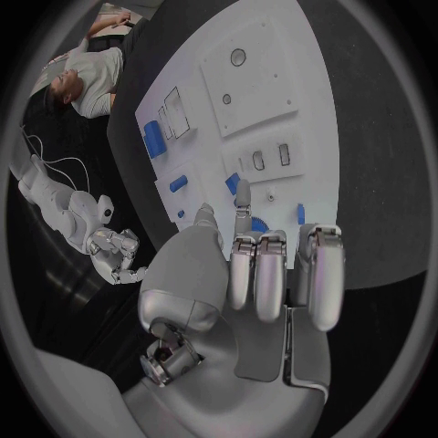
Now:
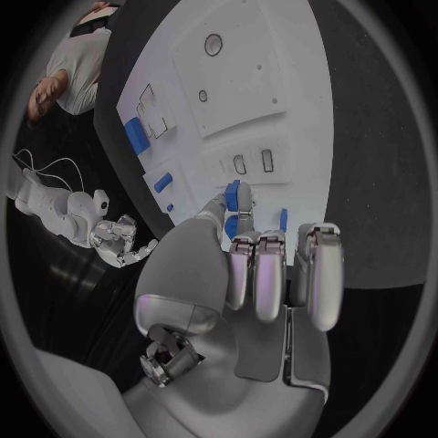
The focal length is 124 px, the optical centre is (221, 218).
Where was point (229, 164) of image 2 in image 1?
[248, 161]
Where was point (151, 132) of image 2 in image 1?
[170, 134]
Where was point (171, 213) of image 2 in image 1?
[181, 220]
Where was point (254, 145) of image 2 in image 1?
[272, 141]
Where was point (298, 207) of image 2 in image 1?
[313, 200]
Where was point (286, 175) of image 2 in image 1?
[301, 167]
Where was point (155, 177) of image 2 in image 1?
[169, 181]
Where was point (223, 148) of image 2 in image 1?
[243, 145]
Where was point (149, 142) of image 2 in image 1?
[166, 146]
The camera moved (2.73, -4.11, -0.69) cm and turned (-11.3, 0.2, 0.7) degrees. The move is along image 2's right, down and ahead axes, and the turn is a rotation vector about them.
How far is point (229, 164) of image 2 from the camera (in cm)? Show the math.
Same point in image 1: (248, 161)
Lens distortion: too large to triangulate
Depth by eye: about 16.2 cm
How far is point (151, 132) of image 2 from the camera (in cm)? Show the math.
Same point in image 1: (170, 134)
Lens distortion: too large to triangulate
Depth by eye: about 18.1 cm
